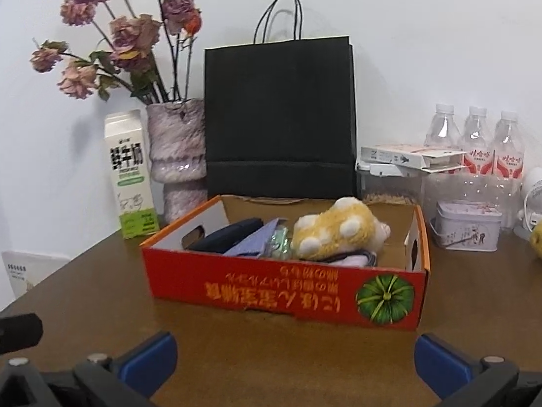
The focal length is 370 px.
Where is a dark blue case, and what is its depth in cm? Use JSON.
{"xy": [225, 237], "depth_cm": 48.2}
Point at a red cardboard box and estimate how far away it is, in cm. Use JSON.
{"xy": [287, 288], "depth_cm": 37.8}
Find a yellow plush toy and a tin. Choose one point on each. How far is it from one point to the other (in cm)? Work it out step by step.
Yellow plush toy: at (336, 229), depth ≈ 42.1 cm
Tin: at (469, 224), depth ≈ 52.4 cm
Difference across the image ≈ 22.3 cm
Depth difference = 52.4 − 42.1 = 10.3 cm
Distance = √(difference across the image² + depth difference²) = √(22.3² + 10.3²) = 24.6 cm
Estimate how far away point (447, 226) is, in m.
0.534
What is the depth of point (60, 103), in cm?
75.3
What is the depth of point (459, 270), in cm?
48.2
